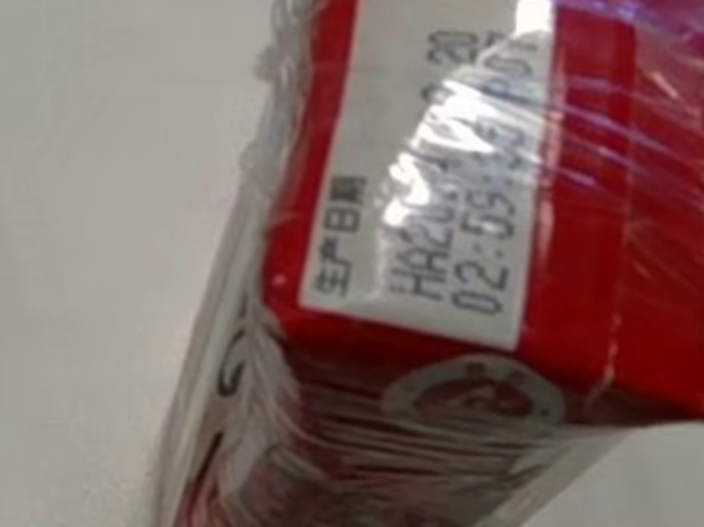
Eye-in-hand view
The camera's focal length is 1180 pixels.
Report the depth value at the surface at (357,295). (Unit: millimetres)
~72 mm.
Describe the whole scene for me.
A red package wrapped in shiny clear plastic fills much of the view, seen close up and slightly blurred. Its white panel carries Chinese text and a stamped code partly hidden by glare, and there is a round emblem on the side below. The background is a plain, pale grey surface.
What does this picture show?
It shows a close-up of a red carton or box in clear plastic wrap, with a printed production date panel on its end.
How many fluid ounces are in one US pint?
16 US fluid ounces
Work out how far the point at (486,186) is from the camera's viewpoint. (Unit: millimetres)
~76 mm.
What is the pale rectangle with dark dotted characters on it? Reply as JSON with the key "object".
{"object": "production date panel"}
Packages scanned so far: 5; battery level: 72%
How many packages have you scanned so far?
I have scanned 5 packages so far.
